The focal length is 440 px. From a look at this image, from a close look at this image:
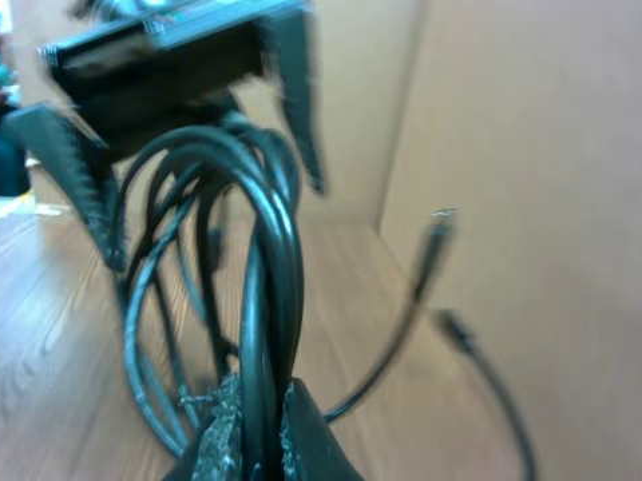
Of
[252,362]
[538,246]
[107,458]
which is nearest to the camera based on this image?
[252,362]

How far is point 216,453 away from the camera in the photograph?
0.059 metres

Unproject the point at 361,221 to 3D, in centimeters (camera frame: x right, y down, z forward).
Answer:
(9.4, -4.6, 104.2)

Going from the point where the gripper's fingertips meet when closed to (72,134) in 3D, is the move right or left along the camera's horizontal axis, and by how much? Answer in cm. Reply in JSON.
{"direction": "left", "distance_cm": 10.3}

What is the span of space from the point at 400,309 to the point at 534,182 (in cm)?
30.3

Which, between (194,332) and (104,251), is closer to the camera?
(104,251)

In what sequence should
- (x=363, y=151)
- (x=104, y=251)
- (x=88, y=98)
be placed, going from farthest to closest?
(x=363, y=151) > (x=88, y=98) > (x=104, y=251)

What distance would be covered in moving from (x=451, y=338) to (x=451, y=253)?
124 mm

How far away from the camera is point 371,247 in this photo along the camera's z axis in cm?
93.3

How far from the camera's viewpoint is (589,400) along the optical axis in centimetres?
40.6

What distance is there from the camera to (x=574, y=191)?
1.446 feet

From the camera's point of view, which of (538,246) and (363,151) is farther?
(363,151)

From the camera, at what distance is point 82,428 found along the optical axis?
1.403ft

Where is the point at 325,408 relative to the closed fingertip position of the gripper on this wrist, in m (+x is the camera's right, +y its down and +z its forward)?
(0.014, 0.159, 0.410)

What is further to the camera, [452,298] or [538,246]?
[452,298]

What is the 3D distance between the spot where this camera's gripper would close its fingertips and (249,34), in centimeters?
16.2

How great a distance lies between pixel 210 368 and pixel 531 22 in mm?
559

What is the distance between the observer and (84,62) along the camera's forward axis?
0.187 meters

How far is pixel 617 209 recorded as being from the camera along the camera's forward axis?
1.290 feet

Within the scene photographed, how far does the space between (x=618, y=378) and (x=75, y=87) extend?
17.52 inches

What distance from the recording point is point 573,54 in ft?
1.487

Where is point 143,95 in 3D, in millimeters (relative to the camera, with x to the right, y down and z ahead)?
(-90, -74, 211)

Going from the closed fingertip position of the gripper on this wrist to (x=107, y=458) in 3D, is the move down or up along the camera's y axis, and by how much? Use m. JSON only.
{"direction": "down", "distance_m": 0.179}

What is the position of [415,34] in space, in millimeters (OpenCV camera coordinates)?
(183, -405, 867)

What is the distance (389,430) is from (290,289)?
45.7 cm

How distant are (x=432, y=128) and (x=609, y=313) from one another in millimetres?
444

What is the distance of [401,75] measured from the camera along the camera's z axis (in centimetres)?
89.8
